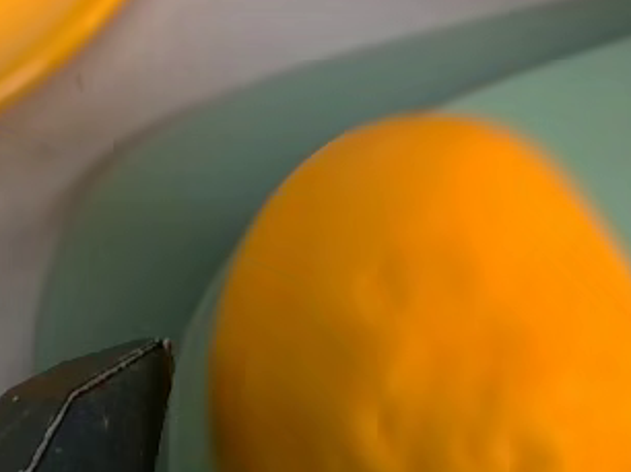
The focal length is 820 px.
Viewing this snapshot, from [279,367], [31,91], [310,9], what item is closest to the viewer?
[279,367]

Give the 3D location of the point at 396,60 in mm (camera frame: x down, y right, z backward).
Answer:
(-36, 17, -172)

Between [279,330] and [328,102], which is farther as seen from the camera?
[328,102]

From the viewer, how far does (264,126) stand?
0.156 meters

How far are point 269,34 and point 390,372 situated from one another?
0.365 feet

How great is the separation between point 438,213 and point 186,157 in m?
0.077

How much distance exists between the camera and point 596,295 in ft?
0.277

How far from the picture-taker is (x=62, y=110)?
0.153m

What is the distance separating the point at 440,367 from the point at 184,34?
0.112 metres

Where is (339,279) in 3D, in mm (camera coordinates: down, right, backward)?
(4, 2, -82)

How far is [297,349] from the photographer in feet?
0.269

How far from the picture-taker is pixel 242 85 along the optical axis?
0.162 metres

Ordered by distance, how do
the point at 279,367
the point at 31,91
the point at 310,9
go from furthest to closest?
the point at 310,9, the point at 31,91, the point at 279,367

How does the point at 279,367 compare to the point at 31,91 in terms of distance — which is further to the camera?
the point at 31,91

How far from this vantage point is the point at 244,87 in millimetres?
160

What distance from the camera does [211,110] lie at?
157 millimetres

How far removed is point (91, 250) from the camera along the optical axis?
0.141m

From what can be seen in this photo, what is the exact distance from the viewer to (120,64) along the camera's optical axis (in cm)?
16.1

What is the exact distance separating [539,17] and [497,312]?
0.420 ft

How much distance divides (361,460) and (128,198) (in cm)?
8.6

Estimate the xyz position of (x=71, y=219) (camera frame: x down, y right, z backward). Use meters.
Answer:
(-0.003, -0.042, -0.143)
